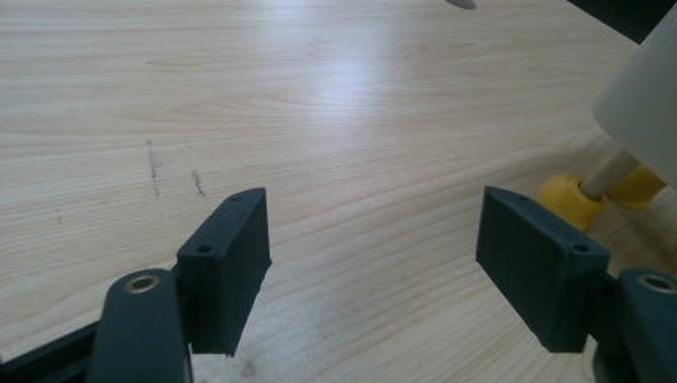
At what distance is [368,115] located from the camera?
264mm

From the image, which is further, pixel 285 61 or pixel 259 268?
pixel 285 61

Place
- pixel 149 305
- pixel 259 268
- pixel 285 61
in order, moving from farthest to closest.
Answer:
pixel 285 61, pixel 259 268, pixel 149 305

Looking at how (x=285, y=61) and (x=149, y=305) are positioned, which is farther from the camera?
(x=285, y=61)

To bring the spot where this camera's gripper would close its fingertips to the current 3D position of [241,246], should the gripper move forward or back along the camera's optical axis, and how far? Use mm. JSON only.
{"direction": "back", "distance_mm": 33}

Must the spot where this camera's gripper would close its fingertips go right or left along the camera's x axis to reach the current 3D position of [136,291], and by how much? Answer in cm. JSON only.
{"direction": "left", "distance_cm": 4.8}

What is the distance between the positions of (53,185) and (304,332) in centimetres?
14.6

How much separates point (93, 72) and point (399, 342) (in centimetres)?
25.5

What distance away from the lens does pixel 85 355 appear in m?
0.061

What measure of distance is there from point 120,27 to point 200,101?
107 millimetres

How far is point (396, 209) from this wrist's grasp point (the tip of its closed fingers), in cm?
10.2

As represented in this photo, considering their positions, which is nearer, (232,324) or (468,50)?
(232,324)

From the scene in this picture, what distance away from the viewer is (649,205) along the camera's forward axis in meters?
0.267

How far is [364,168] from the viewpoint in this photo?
0.750 ft

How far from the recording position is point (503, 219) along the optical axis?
0.092m

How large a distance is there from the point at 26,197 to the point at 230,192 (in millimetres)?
96

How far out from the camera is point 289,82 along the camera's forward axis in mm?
270

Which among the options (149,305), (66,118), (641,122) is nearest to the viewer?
(149,305)

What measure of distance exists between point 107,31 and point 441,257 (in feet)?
0.959

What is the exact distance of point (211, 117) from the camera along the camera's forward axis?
0.228 metres

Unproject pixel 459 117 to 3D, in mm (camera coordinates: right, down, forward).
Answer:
(100, -62, 289)

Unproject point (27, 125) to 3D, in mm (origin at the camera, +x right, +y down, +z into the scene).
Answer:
(-176, -37, 194)

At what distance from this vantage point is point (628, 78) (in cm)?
16.7

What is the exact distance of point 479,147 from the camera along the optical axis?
0.269 m

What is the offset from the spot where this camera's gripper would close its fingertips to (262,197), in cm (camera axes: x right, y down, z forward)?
(-3.1, -0.6, -1.5)

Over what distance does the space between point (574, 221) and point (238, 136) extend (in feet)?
0.722

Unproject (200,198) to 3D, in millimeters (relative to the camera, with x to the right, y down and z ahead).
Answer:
(-75, 4, 188)
